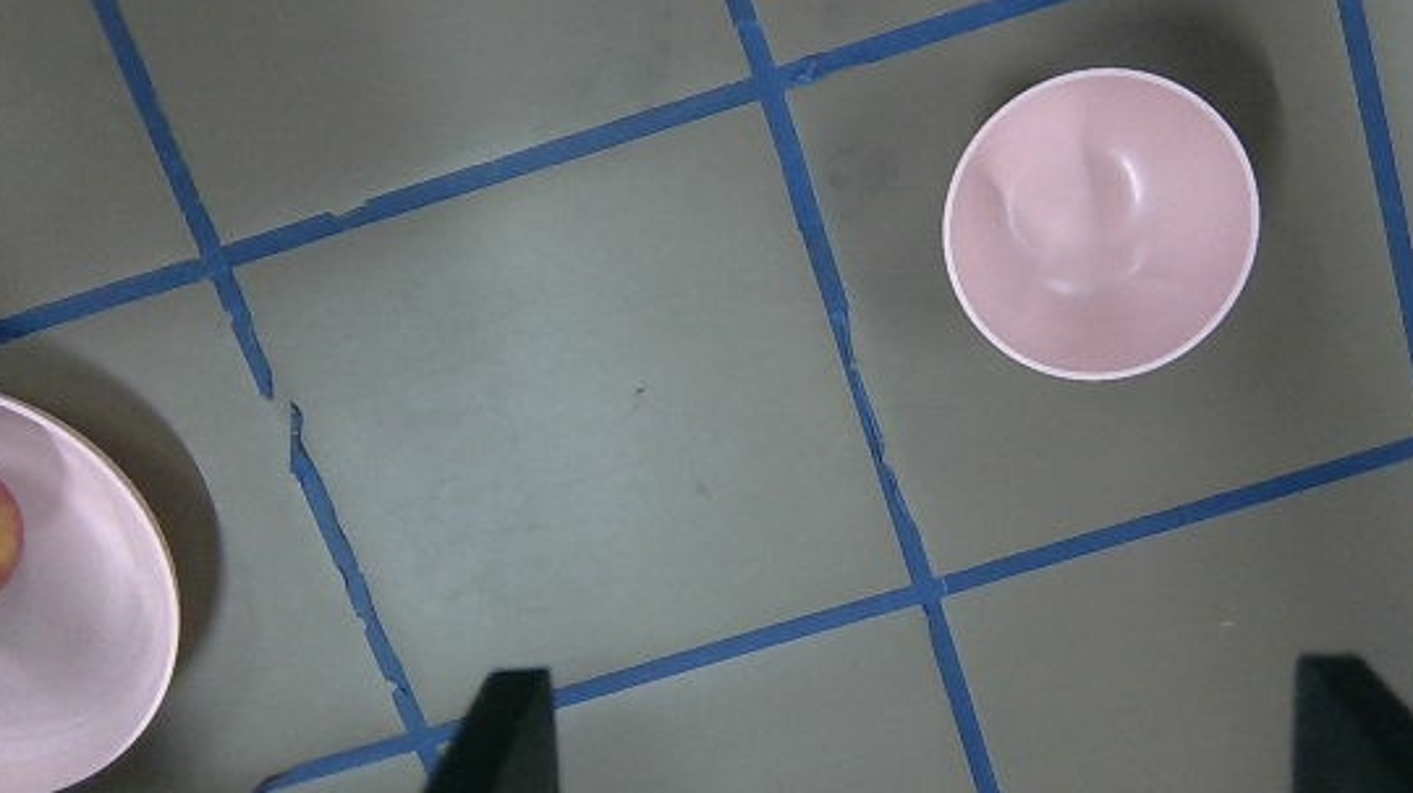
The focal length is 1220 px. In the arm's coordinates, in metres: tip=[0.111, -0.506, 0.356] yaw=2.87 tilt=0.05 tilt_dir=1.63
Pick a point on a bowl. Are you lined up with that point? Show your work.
Bowl: at (1102, 194)
Spot straight below the gripper: (848, 261)
Error right in the image: about 0.106 m
Error up in the image: about 0.026 m
Image right, in the arm's axes = (cos(yaw), sin(yaw)) = (cos(2.87), sin(2.87)) = (-0.963, 0.268)
Image up, in the arm's axes = (-sin(yaw), cos(yaw)) = (-0.268, -0.963)
Move = error right * image right + error up * image up = 0.106 * (-0.963, 0.268) + 0.026 * (-0.268, -0.963) = (-0.109, 0.003) m
New position = tip + move = (0.111, -0.506) + (-0.109, 0.003) = (0.002, -0.503) m
Length of the move = sqrt((-0.109)^2 + 0.003^2) = 0.109 m
Lined up (within 0.02 m)? 0.109 >= 0.02, so no
